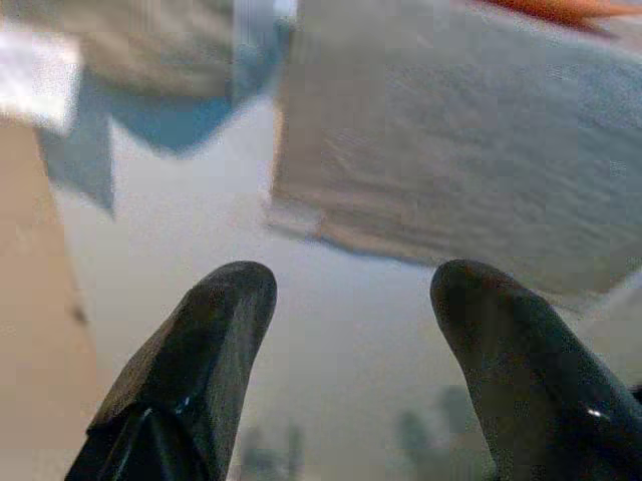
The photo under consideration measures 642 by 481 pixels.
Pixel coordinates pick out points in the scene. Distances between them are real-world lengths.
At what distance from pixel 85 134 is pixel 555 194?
0.36 meters

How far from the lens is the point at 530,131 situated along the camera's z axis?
26.0 centimetres

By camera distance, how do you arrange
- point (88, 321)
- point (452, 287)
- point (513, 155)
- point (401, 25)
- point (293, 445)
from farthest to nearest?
1. point (293, 445)
2. point (88, 321)
3. point (513, 155)
4. point (401, 25)
5. point (452, 287)

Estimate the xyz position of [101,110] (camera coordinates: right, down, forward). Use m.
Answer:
(-0.168, -0.096, 0.302)

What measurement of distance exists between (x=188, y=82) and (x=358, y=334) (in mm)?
298

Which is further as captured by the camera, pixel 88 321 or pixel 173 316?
pixel 88 321

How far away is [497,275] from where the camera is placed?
8.8cm

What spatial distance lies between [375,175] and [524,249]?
0.14 metres

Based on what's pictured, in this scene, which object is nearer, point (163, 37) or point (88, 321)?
point (163, 37)

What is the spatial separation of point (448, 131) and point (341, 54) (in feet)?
0.28

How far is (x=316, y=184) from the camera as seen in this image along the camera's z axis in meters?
0.32

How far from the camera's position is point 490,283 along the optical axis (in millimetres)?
84

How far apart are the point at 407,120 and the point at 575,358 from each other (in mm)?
227

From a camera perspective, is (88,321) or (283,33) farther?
(88,321)

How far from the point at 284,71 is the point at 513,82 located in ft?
0.46

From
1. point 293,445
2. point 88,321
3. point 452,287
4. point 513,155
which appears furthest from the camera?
point 293,445

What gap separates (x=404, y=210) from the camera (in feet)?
1.05

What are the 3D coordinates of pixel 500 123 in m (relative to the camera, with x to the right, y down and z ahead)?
(0.111, -0.074, 0.259)

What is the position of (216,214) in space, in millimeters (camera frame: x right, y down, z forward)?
(-97, -21, 359)

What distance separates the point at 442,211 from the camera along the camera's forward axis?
31.4cm

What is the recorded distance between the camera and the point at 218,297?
0.248 feet

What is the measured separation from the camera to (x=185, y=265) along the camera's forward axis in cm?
40.7

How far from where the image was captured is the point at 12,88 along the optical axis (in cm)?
26.0
